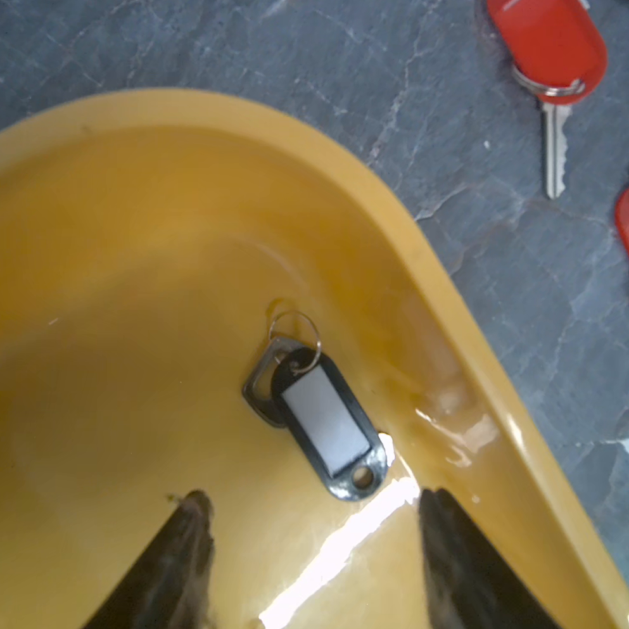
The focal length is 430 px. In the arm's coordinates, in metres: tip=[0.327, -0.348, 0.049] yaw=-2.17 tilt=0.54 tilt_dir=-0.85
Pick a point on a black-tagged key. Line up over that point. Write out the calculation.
Black-tagged key: at (317, 405)
Spot straight below the gripper: (299, 449)
Gap right in the picture ~ 0.006 m
Gap up in the picture ~ 0.013 m
Picture right, in the arm's axes = (cos(yaw), sin(yaw)) = (cos(-2.17), sin(-2.17)) = (-0.564, -0.826)
Picture up, in the arm's axes = (-sin(yaw), cos(yaw)) = (0.826, -0.564)
Move = gap right * picture right + gap up * picture up = 0.006 * (-0.564, -0.826) + 0.013 * (0.826, -0.564) = (0.007, -0.012) m
Goal = tip + move = (0.327, -0.348) + (0.007, -0.012) = (0.334, -0.360) m
Distance to move = sqrt(0.007**2 + (-0.012)**2) = 0.014 m
Already lined up (within 0.02 m)? 0.014 < 0.02, so yes
